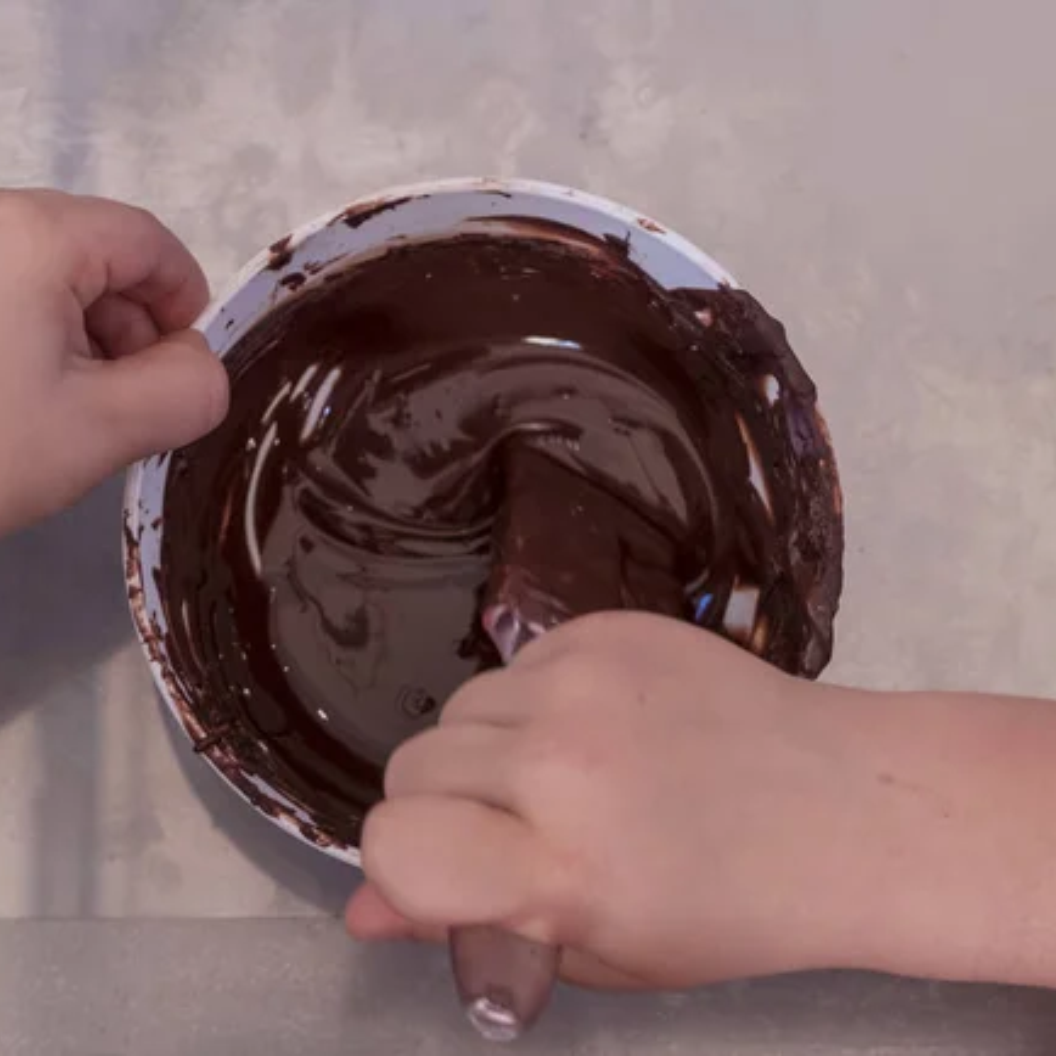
Camera-to-spoon handle seen at column 485, row 950 range, in centimetres? Write numbers in words.

forty-seven centimetres

Can you see whether the white bowl or the point at column 334, row 40 is farther from the camera?

the point at column 334, row 40

What's the distance from my viewpoint to the point at column 122, row 723, in centimetres? Write numbers in words.

sixty-four centimetres

What is the distance between the camera and the point at column 465, row 259, in centimetres? Write numbers in words.

sixty-one centimetres

Checking: how far is the white bowl seen at column 276, row 290 from the spoon handle seen at column 485, row 950, in centimetres? Write numbers in words.

twenty centimetres

Tell me the distance between the point at column 37, row 64 and the point at column 122, row 723. Give it in centimetres. Write numbers in words.

twenty-two centimetres

